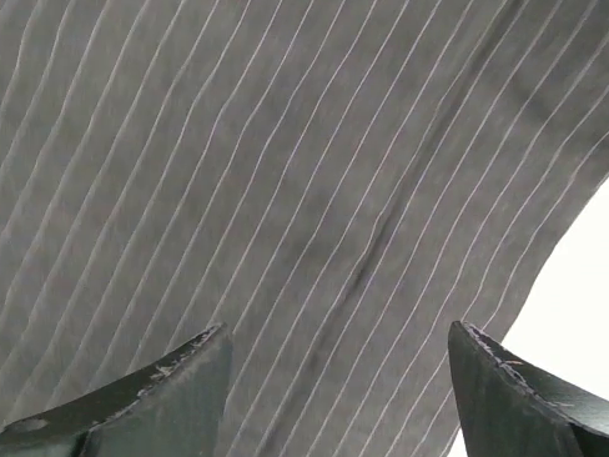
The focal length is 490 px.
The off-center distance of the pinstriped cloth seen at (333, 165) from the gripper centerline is 0.3 cm left.
